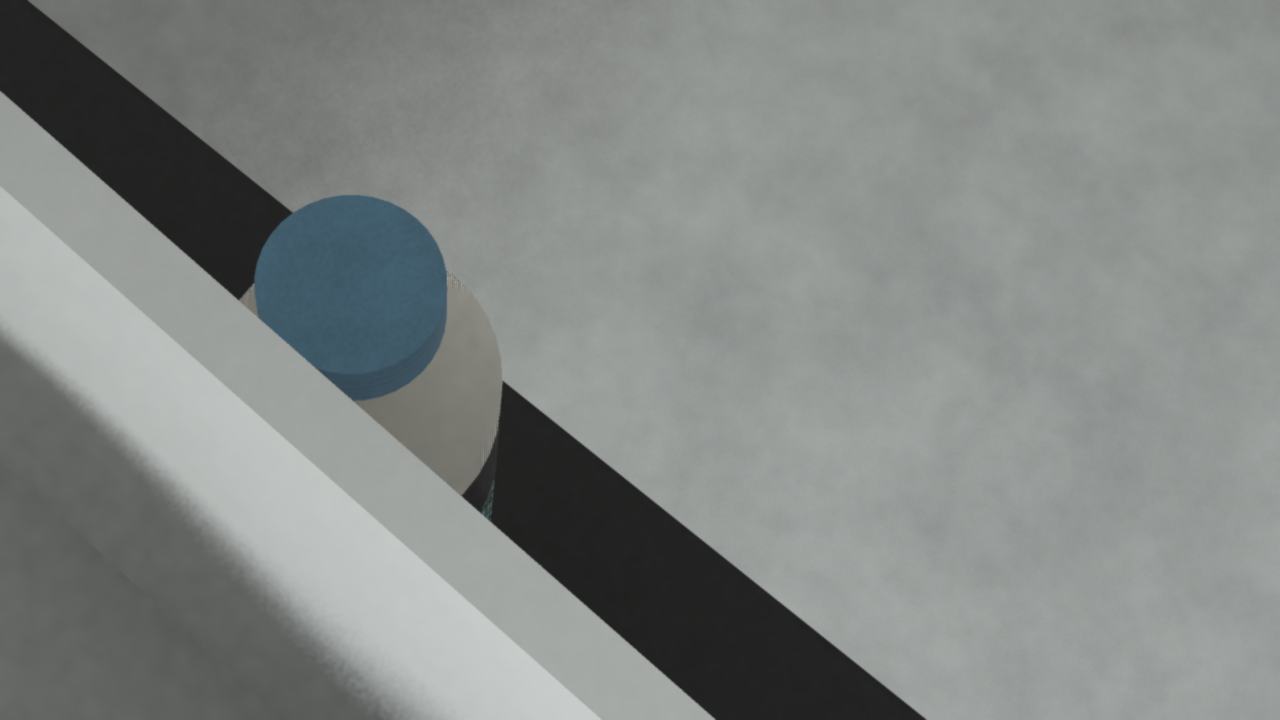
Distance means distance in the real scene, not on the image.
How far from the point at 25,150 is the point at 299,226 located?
8.5 centimetres

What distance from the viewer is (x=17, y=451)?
51.4cm

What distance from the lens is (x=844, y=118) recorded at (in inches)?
55.68

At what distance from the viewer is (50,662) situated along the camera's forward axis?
532mm

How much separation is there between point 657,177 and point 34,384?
3.185 ft

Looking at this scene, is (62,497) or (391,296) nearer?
(391,296)

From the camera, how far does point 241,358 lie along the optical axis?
0.33m

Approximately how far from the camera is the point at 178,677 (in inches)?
20.98

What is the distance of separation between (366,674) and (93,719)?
13.3 cm

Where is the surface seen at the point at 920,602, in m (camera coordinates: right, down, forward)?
(0.140, 0.121, 1.328)

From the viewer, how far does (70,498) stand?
1.674ft

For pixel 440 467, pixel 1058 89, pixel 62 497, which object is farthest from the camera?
pixel 1058 89

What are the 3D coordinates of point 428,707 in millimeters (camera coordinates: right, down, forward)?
(-32, 52, 398)

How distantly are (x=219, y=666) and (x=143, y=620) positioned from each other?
0.02 m

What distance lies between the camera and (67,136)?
1.882 ft

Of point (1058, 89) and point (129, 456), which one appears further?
point (1058, 89)

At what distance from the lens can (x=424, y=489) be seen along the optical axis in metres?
0.32

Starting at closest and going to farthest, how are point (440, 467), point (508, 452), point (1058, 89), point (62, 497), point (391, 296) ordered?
point (391, 296)
point (440, 467)
point (62, 497)
point (508, 452)
point (1058, 89)

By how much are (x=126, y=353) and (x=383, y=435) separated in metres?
0.05

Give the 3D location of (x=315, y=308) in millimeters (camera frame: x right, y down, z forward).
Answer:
(-50, -8, 412)

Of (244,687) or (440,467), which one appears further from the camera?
(244,687)

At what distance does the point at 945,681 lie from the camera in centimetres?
131.5

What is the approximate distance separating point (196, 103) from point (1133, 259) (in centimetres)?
49.9
